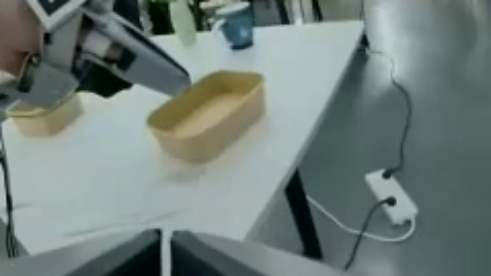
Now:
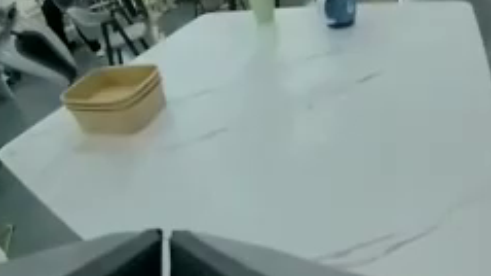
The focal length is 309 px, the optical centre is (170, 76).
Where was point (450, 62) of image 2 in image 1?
[309, 79]
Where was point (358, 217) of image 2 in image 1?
[158, 194]
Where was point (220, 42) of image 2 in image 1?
hidden
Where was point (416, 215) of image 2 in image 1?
[197, 197]
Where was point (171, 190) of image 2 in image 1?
[57, 173]
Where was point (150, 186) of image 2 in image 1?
[46, 170]
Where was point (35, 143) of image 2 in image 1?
out of view
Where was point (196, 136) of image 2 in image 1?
[90, 137]
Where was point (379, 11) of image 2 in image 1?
[283, 33]
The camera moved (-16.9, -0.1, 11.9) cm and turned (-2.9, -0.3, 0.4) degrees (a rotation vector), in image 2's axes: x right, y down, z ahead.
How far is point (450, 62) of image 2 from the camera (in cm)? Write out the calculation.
Same point in image 1: (309, 79)
Lens distortion: too large to triangulate
Estimated depth: about 34.6 cm
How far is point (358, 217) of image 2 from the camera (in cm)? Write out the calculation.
Same point in image 1: (158, 194)
Lens distortion: too large to triangulate
Estimated depth: about 22.4 cm
